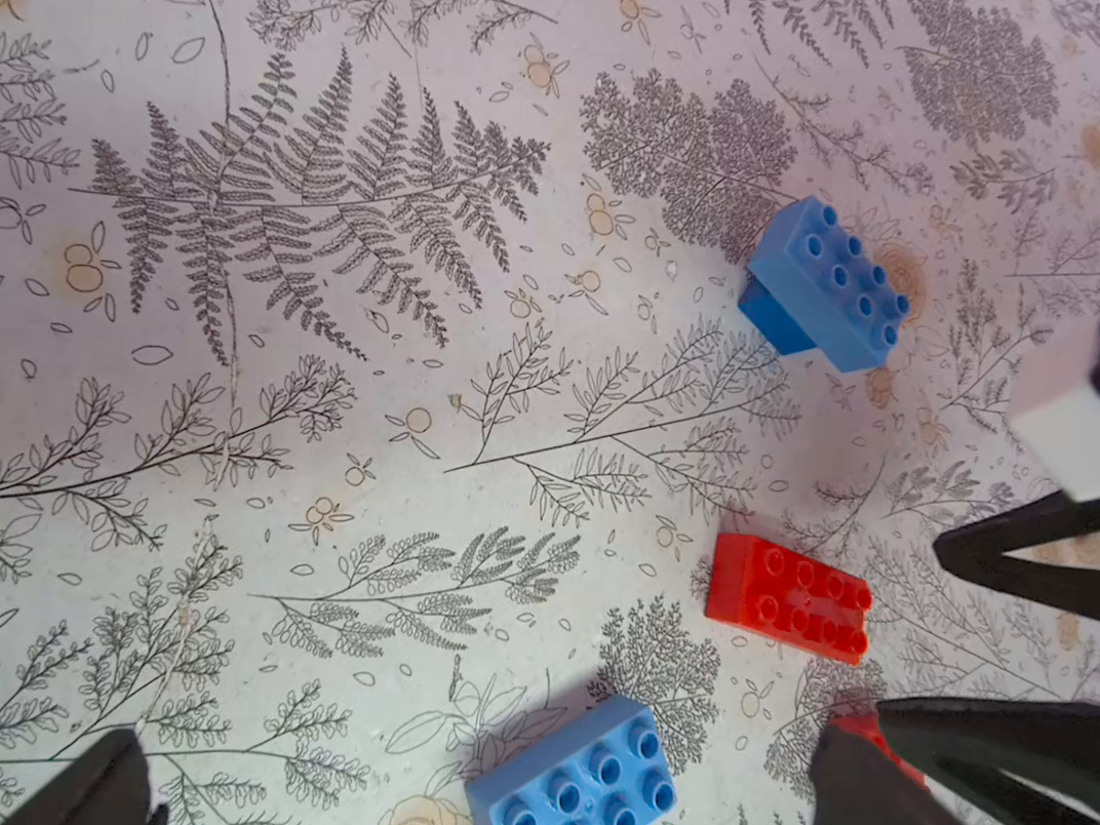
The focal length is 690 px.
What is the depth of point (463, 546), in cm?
23.1
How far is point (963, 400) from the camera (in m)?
0.356
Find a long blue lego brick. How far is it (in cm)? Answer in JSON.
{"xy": [583, 787], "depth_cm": 21.5}
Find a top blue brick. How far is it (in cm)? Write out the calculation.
Position in the image: (822, 296)
Opposite edges: (765, 231), (877, 365)
Apparent size = sqrt((877 - 765)^2 + (365 - 231)^2) = 175 px
Actual size: about 6.9 cm
Depth = focal length * actual size / apparent size = 690 * 6.9 / 175 = 27.2 cm
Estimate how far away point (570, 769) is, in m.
0.214
